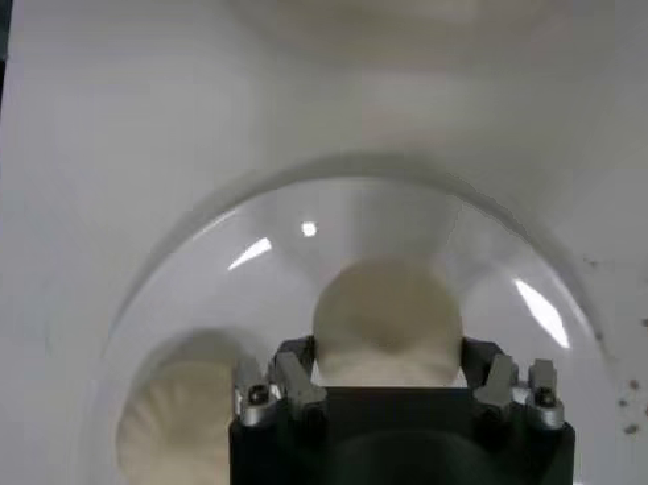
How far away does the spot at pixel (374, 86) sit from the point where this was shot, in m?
0.298 metres
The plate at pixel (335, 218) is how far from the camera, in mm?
277 millimetres
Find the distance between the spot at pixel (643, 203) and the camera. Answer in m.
0.280 metres
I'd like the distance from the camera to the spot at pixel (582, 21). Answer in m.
0.292 metres
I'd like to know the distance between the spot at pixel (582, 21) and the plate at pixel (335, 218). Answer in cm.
22.9 centimetres
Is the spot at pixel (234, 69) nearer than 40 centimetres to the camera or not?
yep
